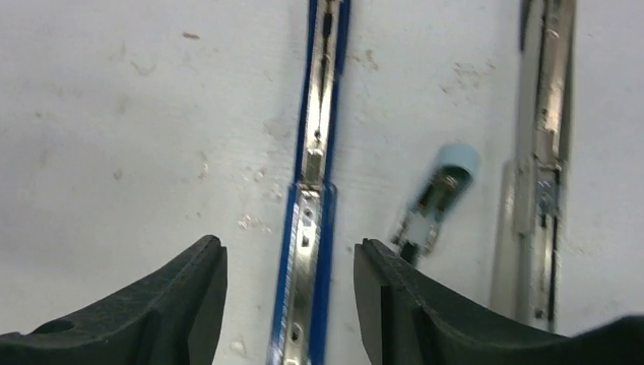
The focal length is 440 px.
Say the depth of the spot at (259, 263). Use centimetres. Just the number.
Answer: 28.8
Say the depth of the spot at (385, 203). Use centimetres. Just the number.
Answer: 29.0
Say the depth of the spot at (355, 353). Use centimetres. Just the number.
Answer: 27.9
Say the depth of the spot at (171, 24). Use centimetres. Just the number.
Answer: 31.2
Say the depth of the spot at (10, 120). Use centimetres. Just the number.
Answer: 30.7
Say the depth of the spot at (540, 194). Use centimetres. Just the number.
Answer: 26.1
